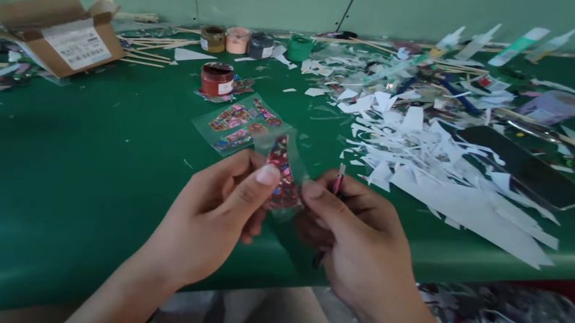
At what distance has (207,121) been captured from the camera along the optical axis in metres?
0.325

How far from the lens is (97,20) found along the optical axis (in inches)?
10.93

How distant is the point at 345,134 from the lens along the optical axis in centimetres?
37.5

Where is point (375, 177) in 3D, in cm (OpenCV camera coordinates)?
(10.8, 2.3, 33.8)

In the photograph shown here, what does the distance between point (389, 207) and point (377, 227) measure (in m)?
0.022

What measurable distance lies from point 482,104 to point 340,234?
47.7 centimetres

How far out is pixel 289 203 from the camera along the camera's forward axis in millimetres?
182

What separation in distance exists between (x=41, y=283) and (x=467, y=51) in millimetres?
943

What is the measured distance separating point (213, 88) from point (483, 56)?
0.743 m

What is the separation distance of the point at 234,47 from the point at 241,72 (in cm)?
9.7

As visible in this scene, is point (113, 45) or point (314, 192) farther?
point (113, 45)

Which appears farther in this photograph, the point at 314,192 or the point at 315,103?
the point at 315,103

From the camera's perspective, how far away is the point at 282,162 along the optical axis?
0.540 ft

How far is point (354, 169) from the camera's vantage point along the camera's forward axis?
340 millimetres

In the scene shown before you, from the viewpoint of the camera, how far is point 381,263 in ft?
0.539

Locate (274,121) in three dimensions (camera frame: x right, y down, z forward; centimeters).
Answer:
(-2.0, -8.2, 35.5)

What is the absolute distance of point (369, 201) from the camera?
191 mm

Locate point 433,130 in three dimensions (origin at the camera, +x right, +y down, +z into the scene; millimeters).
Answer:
(224, -70, 415)

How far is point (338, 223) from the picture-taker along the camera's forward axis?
6.55 inches

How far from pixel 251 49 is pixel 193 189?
0.434 m
